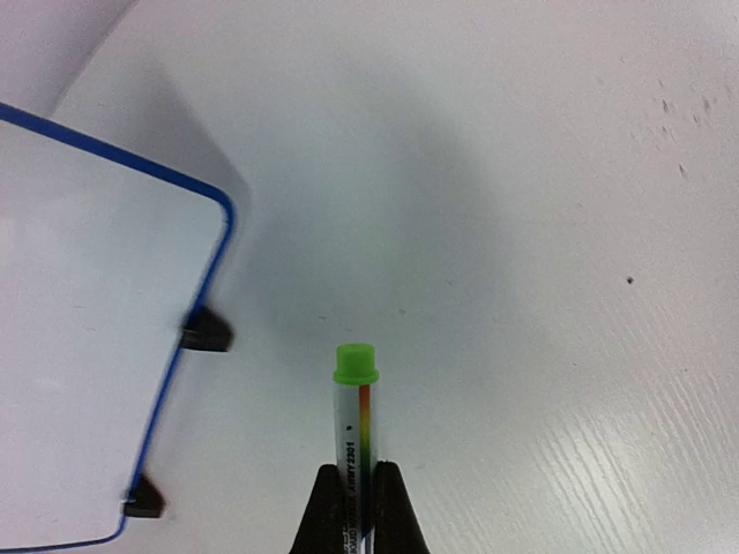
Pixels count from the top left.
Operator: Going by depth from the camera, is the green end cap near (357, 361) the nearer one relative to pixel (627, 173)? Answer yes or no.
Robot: Yes.
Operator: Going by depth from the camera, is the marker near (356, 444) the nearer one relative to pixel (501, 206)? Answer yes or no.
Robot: Yes.
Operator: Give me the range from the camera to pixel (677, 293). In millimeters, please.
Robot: Around 143 millimeters.
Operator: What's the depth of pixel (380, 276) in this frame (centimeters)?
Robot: Around 19.5 centimeters.
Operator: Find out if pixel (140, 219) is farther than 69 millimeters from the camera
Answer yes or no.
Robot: Yes.
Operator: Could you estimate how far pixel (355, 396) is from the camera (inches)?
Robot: Around 3.4 inches.
